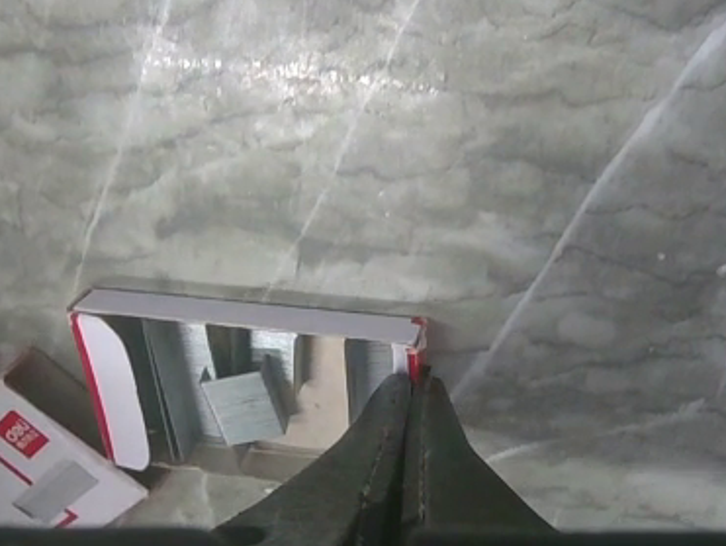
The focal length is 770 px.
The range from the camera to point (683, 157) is 12 cm.
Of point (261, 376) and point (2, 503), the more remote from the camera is point (2, 503).
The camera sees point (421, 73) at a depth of 12 cm.
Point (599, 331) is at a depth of 13 cm.
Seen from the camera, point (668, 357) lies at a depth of 13 cm.
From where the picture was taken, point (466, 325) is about 14 cm away.
